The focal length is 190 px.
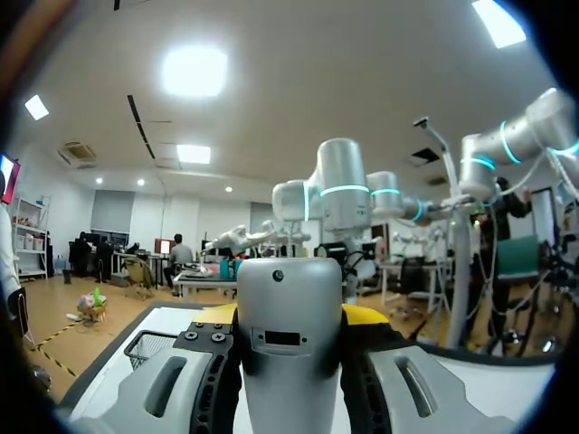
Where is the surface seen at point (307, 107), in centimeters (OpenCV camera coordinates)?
(15.6, -139.6, 198.4)

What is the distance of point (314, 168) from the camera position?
12.100ft

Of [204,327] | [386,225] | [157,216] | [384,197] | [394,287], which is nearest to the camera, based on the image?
[204,327]

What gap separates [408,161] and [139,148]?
16.023ft

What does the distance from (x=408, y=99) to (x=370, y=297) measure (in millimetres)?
3632

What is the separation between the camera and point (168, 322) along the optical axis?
1.348 feet

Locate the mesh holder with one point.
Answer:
(149,347)

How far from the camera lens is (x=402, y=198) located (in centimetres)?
70.0

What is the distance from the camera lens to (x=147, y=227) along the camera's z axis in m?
3.932

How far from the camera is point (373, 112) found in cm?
193.9

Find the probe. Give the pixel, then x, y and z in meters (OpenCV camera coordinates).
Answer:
(289, 363), at (-0.002, 0.058, 0.065)

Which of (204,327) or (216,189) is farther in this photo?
(216,189)

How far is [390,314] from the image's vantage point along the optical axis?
7.900 ft

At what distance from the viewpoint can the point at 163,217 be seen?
13.675 feet

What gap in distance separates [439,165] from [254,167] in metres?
3.765

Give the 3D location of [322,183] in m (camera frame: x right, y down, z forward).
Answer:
(0.056, -0.081, 0.372)

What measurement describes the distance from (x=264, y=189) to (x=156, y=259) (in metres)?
3.144

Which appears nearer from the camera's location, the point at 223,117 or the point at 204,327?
the point at 204,327

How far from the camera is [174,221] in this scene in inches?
164.52
